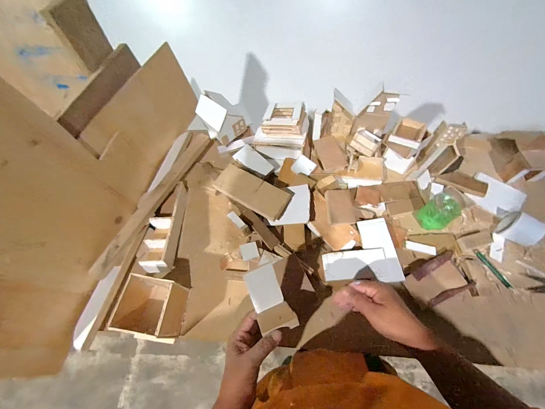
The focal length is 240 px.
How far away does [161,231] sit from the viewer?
53.6 centimetres

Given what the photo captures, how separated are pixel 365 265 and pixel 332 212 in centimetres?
12.5

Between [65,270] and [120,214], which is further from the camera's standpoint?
[120,214]

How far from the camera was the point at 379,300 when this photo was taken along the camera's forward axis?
34.8 centimetres

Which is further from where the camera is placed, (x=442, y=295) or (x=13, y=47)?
(x=13, y=47)

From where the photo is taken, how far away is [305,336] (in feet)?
1.417

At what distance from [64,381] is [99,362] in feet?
0.514

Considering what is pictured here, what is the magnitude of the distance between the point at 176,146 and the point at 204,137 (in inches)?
4.75

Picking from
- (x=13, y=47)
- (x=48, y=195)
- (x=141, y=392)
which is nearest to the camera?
(x=48, y=195)

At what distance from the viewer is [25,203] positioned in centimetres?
37.9

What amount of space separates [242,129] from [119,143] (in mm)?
277

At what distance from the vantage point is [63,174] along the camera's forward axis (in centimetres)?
42.0

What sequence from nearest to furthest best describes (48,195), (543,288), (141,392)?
(48,195)
(543,288)
(141,392)

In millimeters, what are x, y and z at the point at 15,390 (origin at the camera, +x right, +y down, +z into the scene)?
(-1249, 905, 1145)

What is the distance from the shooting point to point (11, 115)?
1.152 feet

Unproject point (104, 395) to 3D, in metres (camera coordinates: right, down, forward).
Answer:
(-0.800, 0.906, 1.120)

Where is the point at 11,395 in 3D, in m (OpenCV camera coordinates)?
(-1.259, 0.924, 1.137)

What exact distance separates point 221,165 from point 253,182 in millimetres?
169

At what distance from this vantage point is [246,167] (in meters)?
0.594

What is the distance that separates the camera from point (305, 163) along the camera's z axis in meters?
0.570

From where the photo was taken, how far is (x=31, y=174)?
381 mm

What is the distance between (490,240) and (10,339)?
90.0 cm

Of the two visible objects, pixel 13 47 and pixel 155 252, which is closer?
pixel 155 252
